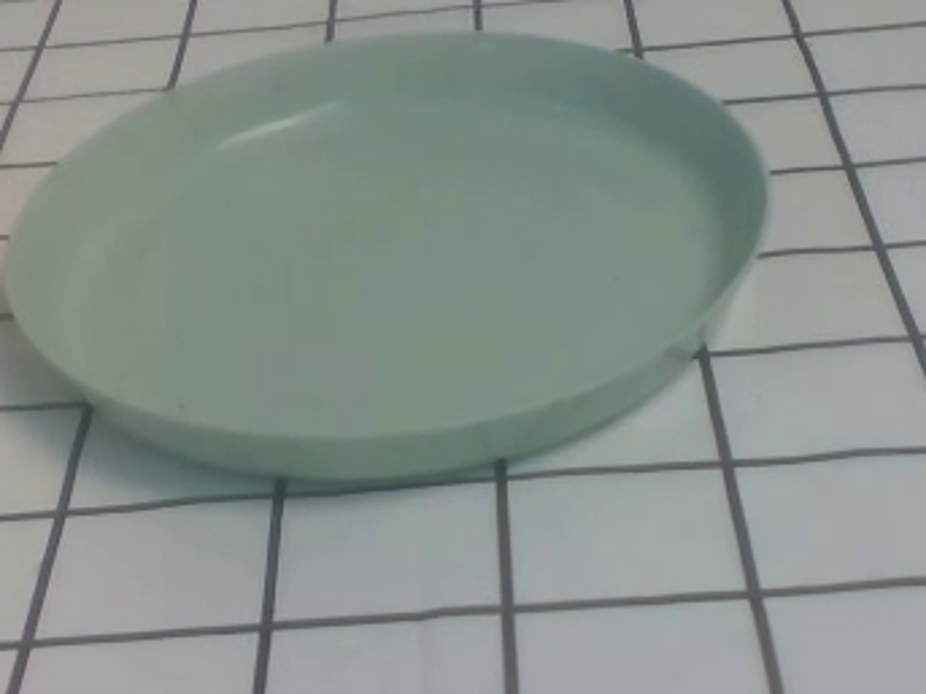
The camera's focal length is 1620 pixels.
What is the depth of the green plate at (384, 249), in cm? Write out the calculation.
Physical size ≈ 18.1 cm
Opposite edges: (9, 257), (751, 257)
Size in the image = 751 - 9 = 742 px
Distance = focal length × physical size / size in the image = 1620 × 18.1 / 742 = 39.5 cm
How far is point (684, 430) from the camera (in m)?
0.36
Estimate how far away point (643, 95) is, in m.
0.45
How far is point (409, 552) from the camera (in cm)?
33.2
